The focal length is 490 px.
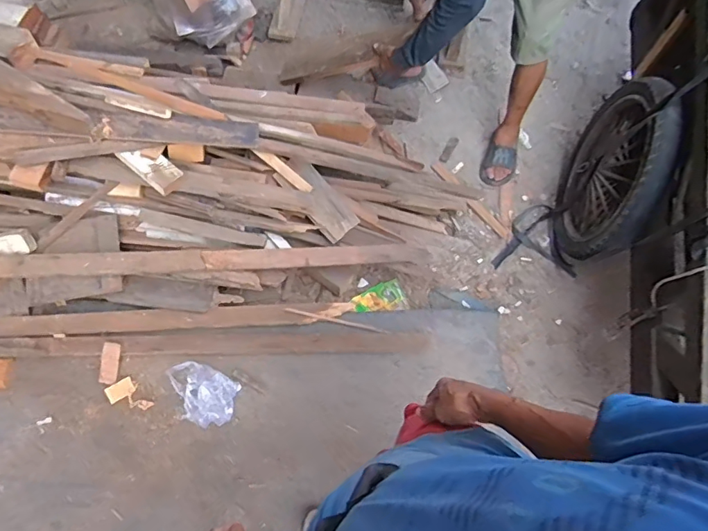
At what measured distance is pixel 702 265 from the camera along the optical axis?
1087 millimetres

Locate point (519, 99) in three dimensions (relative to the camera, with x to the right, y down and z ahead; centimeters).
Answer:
(51.5, -52.4, 161.4)

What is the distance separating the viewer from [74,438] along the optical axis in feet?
4.190

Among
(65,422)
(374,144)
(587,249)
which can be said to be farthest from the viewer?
(374,144)

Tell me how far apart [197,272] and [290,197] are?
328 mm

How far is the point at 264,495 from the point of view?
1292 mm

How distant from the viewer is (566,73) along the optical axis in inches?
80.63

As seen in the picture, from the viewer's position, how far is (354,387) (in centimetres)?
142.8

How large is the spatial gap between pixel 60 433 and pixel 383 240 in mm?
1066

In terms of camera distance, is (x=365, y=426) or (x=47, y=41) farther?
(x=47, y=41)

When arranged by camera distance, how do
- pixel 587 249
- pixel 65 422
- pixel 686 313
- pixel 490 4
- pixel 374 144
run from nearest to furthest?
pixel 686 313, pixel 65 422, pixel 587 249, pixel 374 144, pixel 490 4

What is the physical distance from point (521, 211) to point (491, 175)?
0.161 metres

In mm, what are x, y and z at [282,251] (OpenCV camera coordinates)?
(-203, -40, 1376)

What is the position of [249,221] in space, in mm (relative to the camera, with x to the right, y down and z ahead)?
(-298, -126, 1389)

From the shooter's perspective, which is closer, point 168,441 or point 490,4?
point 168,441

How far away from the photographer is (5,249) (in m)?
1.233

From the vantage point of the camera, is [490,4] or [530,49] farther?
[490,4]

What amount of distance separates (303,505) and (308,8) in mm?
1805

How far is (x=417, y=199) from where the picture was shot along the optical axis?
5.293ft

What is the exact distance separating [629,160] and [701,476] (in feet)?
4.470

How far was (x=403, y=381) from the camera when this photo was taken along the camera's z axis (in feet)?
4.742

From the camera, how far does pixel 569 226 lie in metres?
1.703

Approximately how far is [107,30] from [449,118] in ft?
4.561
